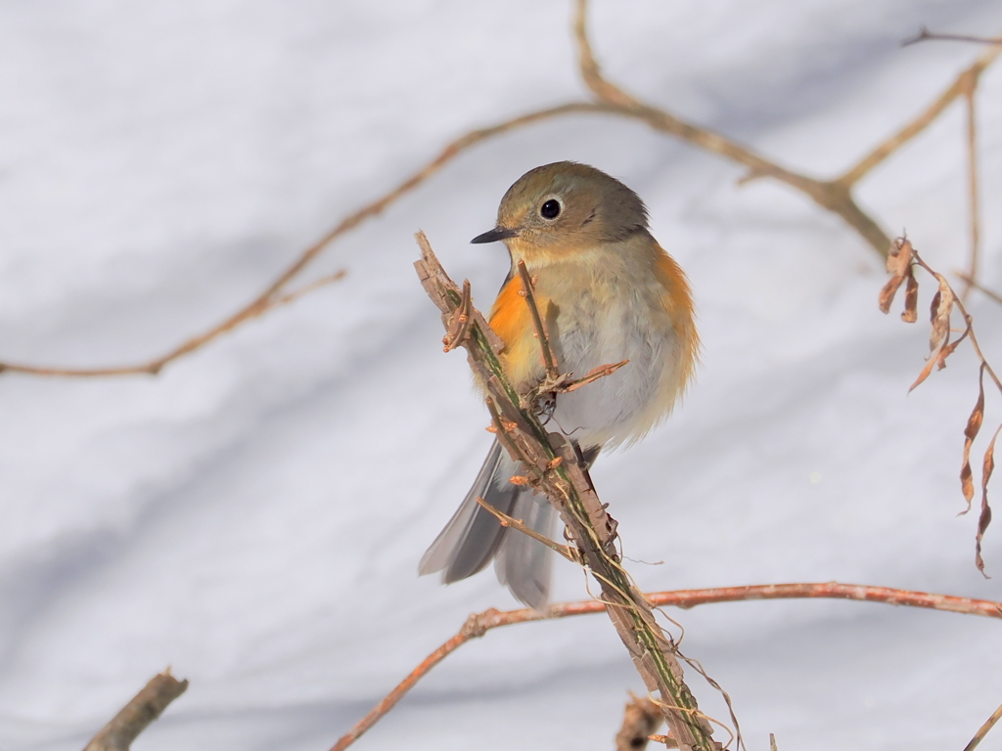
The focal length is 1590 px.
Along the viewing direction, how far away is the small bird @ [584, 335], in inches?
15.5 in.
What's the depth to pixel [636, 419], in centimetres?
42.2 cm.
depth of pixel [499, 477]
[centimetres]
45.1 cm.
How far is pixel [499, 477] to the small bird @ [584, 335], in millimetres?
73 mm.
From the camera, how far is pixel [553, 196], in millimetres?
420 mm.
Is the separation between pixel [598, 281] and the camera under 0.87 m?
Yes.
